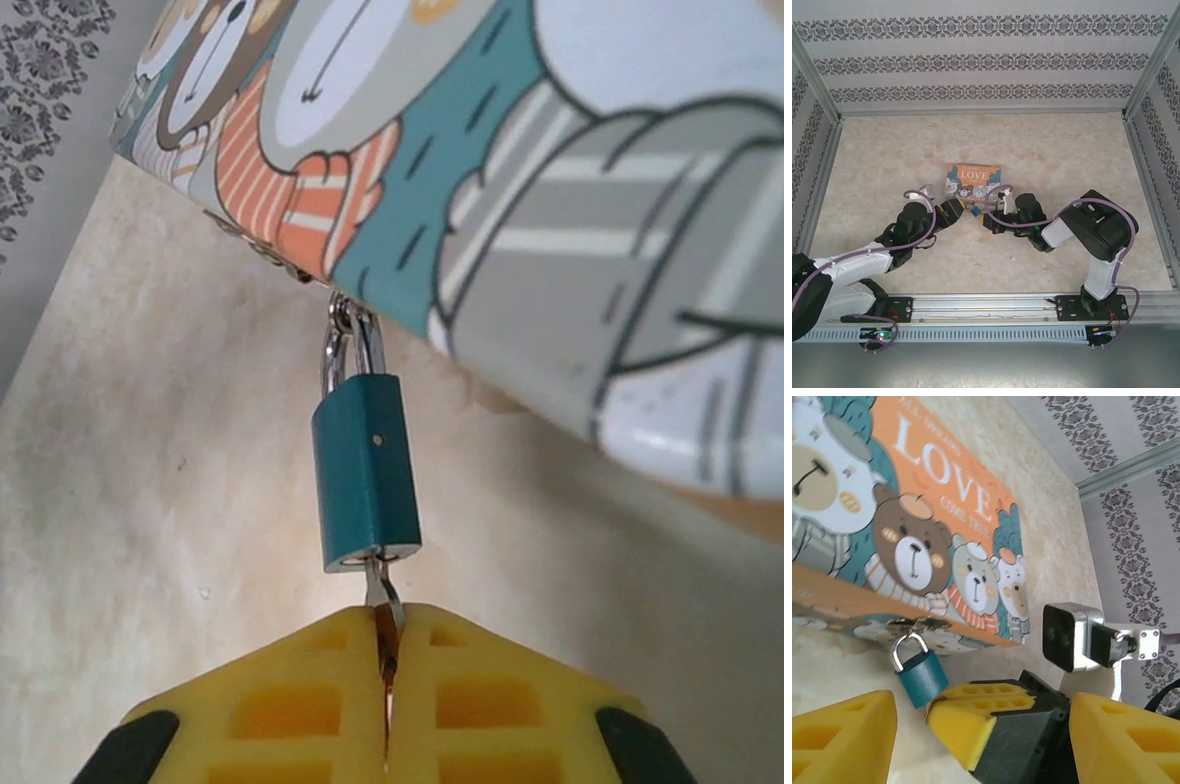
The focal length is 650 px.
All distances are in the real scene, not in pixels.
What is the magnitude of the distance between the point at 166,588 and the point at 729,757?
0.177 meters

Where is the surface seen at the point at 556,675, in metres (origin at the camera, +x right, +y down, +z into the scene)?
(0.018, 0.031, 0.071)

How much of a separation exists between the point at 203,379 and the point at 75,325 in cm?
23.5

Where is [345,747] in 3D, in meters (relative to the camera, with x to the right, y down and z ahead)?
(-0.004, 0.033, 0.058)

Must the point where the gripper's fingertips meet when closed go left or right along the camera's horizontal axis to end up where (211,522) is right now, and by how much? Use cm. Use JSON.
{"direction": "left", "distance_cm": 5.7}

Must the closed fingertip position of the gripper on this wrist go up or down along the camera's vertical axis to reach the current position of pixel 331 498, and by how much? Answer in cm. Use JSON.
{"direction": "up", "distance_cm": 2.1}

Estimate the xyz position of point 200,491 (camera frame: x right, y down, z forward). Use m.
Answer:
(-0.066, 0.034, 0.219)

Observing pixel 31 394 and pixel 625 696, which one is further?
pixel 31 394

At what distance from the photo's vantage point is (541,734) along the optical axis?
60 mm

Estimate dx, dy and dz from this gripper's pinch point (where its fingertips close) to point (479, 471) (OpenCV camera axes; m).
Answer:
(0.019, -0.020, 0.039)

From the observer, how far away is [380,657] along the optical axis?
7.7 centimetres

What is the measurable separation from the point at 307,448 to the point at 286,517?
0.020m

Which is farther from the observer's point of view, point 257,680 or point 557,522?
point 557,522

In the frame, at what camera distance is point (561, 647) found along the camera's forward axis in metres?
0.106

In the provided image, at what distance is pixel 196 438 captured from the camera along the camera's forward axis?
23.4 cm

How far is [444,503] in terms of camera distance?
0.444 ft

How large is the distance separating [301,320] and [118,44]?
51.3cm

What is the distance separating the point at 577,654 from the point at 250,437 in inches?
5.09

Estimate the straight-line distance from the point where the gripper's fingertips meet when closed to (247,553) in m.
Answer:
0.100

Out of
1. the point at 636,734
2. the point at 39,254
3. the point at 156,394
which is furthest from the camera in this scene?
the point at 39,254

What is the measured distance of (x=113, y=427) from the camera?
307 mm

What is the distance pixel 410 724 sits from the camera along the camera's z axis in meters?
0.062

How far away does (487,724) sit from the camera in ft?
0.238

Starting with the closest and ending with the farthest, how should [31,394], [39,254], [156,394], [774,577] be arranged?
[774,577] < [156,394] < [31,394] < [39,254]

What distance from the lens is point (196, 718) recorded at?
0.062 metres
